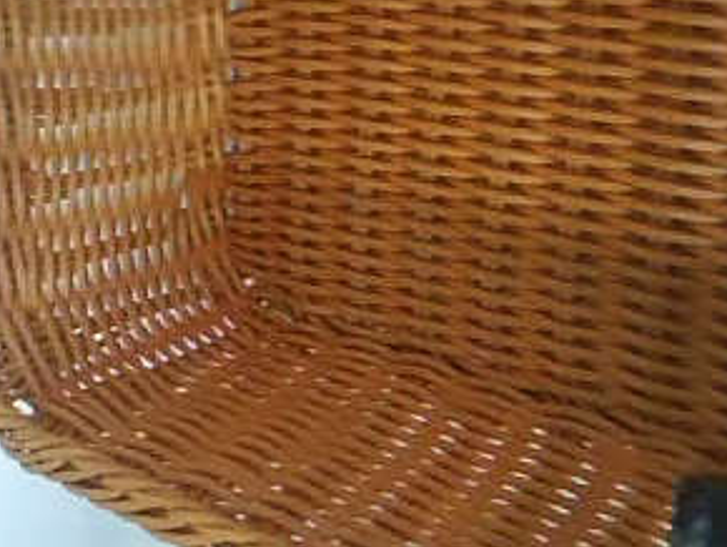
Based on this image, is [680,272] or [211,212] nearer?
[680,272]

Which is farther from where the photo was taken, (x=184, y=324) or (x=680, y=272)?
(x=184, y=324)

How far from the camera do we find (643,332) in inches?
12.28

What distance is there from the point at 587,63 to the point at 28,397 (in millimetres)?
176

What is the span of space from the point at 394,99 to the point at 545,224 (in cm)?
5.4

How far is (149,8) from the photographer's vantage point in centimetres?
36.0

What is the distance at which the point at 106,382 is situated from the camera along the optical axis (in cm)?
36.3

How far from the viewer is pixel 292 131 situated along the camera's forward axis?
36.8cm

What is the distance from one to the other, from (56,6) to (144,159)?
53 millimetres

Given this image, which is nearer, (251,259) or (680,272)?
(680,272)

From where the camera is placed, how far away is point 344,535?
0.297m

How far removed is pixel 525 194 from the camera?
325 mm

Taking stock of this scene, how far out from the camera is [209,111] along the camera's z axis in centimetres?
37.8

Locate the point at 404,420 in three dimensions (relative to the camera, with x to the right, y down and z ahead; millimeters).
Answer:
(10, 38, 337)

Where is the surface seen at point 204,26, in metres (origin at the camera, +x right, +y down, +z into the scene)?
(-0.046, -0.072, 0.369)

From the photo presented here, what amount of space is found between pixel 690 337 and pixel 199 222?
0.499ft

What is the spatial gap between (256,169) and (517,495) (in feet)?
0.424

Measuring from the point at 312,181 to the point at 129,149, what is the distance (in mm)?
55

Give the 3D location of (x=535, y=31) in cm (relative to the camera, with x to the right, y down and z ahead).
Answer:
(4.2, -5.9, 31.7)

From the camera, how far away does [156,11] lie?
36.2 cm

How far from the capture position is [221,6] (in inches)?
14.54
